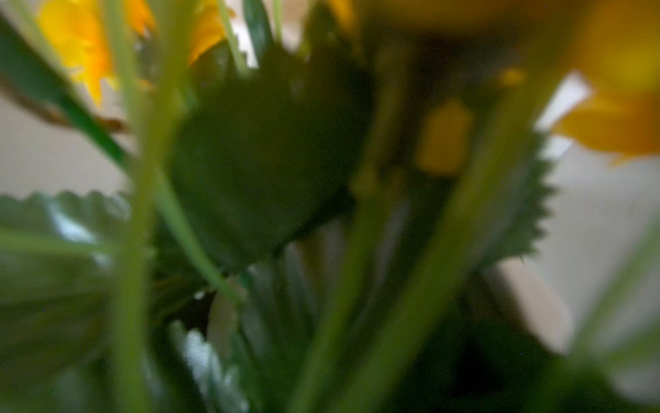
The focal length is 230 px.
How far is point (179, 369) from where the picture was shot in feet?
0.26

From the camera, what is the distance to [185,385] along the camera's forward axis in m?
0.08

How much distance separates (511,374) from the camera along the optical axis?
6.9 cm

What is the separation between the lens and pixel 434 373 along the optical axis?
83 millimetres

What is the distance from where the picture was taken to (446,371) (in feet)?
0.28

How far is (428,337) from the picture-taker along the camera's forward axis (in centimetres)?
8.5
